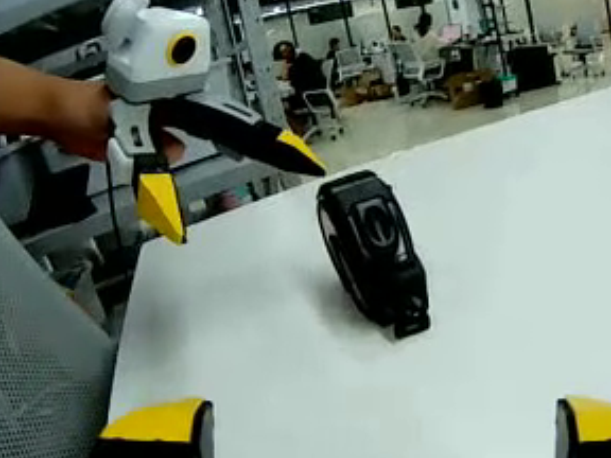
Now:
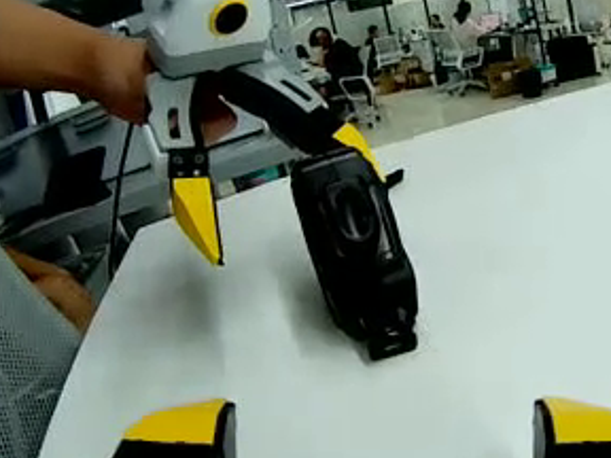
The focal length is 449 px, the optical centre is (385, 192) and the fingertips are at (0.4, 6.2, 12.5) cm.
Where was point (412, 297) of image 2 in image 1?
[423, 288]
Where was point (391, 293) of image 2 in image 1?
[407, 285]
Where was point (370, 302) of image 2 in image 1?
[392, 294]
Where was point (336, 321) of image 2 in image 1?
[363, 311]
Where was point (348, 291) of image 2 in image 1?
[375, 287]
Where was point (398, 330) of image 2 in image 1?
[417, 313]
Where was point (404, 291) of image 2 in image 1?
[416, 284]
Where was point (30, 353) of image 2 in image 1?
[71, 363]
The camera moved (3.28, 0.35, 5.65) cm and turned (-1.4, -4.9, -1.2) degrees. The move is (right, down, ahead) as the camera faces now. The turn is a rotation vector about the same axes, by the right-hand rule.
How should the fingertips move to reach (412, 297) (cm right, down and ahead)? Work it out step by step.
Same point in image 1: (423, 288)
Lens distortion: small
Corrected for the turn = (423, 288) rotated by (1.4, 4.9, 1.2) degrees = (460, 279)
Shift in x = 460 − 412 = 48 px
Pixels from centre = 460 − 385 = 75 px
Depth = (focal length × move right − pixels from centre × move ahead) / shift = (449 × 3.28 − 75 × 5.65) / 48 = (1472.72 − 423.75) / 48 = 1048.97 / 48 = 21.9 cm
Right of the camera = (x − centre x) × depth / focal length = (412 − 385) × 21.9 / 449 = 1.3 cm
Down from the camera = (y − centre y) × depth / focal length = (297 − 192) × 21.9 / 449 = 5.1 cm
Offset = (right, down, depth) − fingertips = (1.3, 5.1, 21.9) − (0.4, 6.2, 12.5) = (0.9, -1.1, 9.4) cm
Between the fingers? no
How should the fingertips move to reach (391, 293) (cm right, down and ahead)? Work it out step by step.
Same point in image 1: (407, 285)
Lens distortion: small
Corrected for the turn = (407, 285) rotated by (1.4, 4.9, 1.2) degrees = (444, 275)
Shift in x = 444 − 391 = 53 px
Pixels from centre = 444 − 385 = 59 px
Depth = (focal length × move right − pixels from centre × move ahead) / shift = (449 × 3.28 − 59 × 5.65) / 53 = (1472.72 − 333.35) / 53 = 1139.37 / 53 = 21.5 cm
Right of the camera = (x − centre x) × depth / focal length = (391 − 385) × 21.5 / 449 = 0.3 cm
Down from the camera = (y − centre y) × depth / focal length = (293 − 192) × 21.5 / 449 = 4.8 cm
Offset = (right, down, depth) − fingertips = (0.3, 4.8, 21.5) − (0.4, 6.2, 12.5) = (-0.1, -1.4, 9.0) cm
Between the fingers? no
